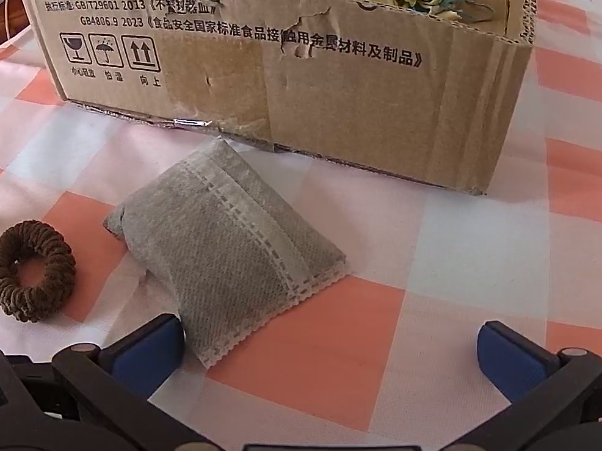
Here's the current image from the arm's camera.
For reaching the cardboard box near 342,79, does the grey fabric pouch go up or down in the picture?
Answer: up
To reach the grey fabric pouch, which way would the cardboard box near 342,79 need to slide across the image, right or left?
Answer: left
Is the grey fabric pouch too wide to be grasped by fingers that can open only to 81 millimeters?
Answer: no
